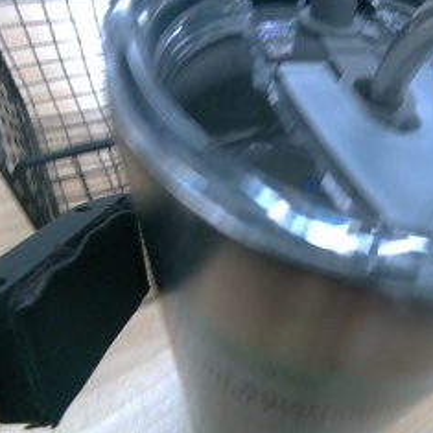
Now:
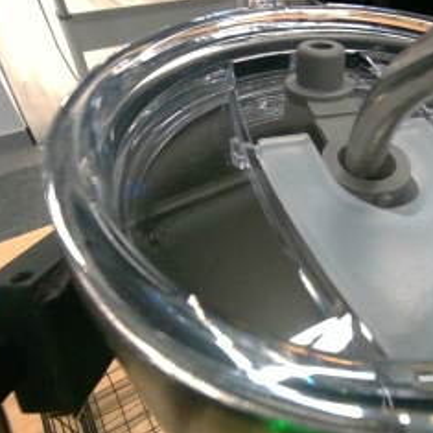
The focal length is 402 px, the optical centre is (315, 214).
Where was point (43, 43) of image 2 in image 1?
out of view
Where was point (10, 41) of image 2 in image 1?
out of view
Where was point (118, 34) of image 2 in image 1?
out of view
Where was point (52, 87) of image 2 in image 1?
out of view
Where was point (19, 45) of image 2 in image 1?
out of view
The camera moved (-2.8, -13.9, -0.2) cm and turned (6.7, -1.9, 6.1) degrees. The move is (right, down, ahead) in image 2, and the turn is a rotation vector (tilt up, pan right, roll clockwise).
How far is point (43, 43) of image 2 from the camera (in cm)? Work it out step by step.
Same point in image 1: out of view, so can't triangulate
Depth ≈ 211.6 cm
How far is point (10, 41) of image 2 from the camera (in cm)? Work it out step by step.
Same point in image 1: out of view, so can't triangulate
Depth ≈ 215.4 cm
